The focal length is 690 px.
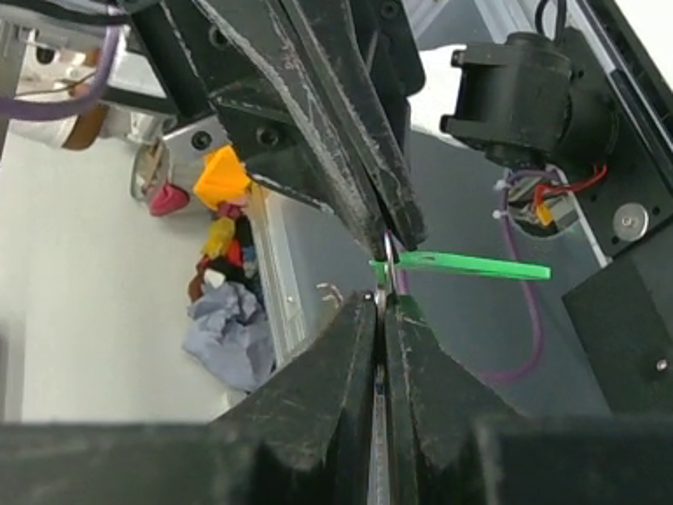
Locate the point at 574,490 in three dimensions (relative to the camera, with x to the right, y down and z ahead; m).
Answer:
(0.011, 0.011, 0.032)

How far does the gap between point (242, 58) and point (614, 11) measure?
468 millimetres

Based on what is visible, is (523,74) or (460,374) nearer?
(460,374)

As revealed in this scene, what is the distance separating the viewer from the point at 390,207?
133mm

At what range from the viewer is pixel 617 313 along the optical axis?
51.2cm

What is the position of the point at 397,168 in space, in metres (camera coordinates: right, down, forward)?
(0.012, -0.016, 0.134)

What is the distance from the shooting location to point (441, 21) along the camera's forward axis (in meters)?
0.74

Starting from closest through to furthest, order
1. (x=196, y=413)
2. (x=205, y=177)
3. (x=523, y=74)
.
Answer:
1. (x=523, y=74)
2. (x=205, y=177)
3. (x=196, y=413)

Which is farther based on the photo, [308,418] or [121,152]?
[121,152]

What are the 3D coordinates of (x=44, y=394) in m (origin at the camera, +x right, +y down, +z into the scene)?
(-0.921, 0.446, 2.279)

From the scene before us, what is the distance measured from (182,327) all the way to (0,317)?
611 millimetres

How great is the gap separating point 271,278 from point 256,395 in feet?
2.94

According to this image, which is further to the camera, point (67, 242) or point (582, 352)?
point (67, 242)

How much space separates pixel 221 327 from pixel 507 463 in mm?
2512

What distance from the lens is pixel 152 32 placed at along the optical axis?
191mm

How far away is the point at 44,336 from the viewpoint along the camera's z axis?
2.39 meters

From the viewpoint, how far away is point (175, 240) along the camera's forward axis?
9.477ft

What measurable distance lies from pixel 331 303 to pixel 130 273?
202.4 cm

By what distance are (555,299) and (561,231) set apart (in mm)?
58

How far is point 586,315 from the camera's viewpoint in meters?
0.54

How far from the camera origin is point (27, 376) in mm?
2287

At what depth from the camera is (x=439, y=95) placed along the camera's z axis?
0.47 m

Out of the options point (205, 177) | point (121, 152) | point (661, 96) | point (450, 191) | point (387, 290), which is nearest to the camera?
point (387, 290)
